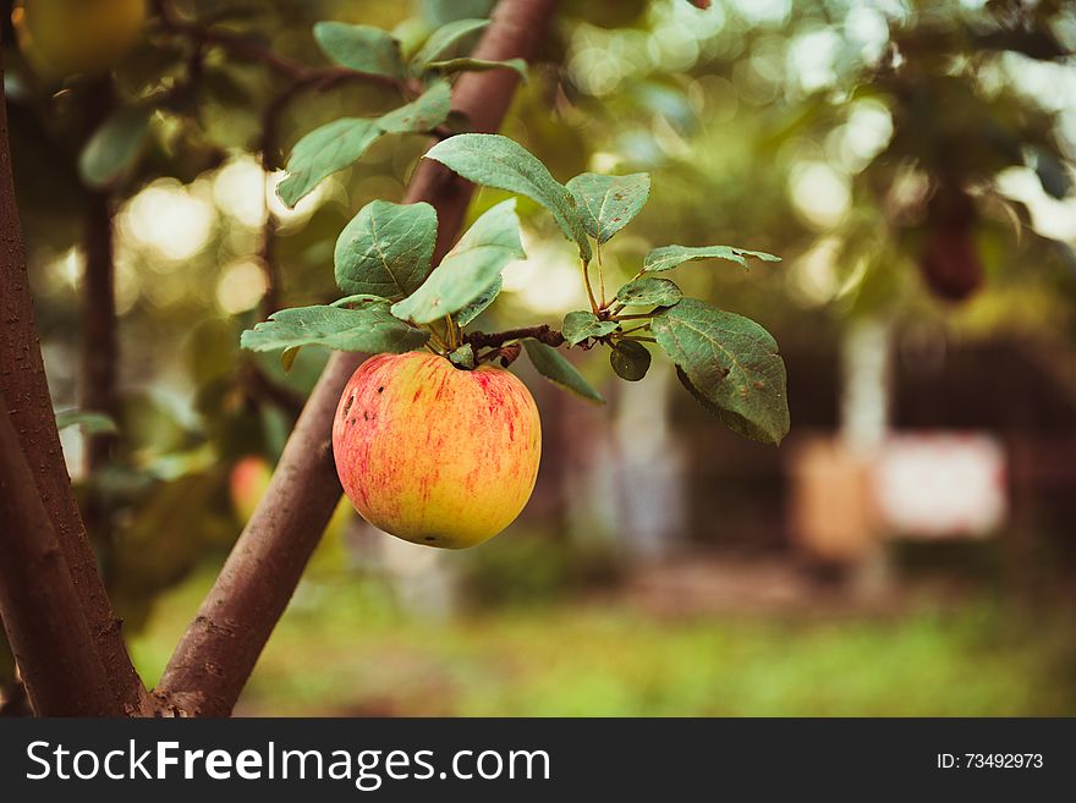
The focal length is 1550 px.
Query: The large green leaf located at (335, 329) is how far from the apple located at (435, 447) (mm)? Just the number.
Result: 66
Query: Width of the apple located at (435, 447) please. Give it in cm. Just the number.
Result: 7.9
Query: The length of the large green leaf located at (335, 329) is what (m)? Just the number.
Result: 0.064
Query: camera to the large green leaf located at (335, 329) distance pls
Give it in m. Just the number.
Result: 0.541
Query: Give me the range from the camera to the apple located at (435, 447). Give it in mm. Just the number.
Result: 580
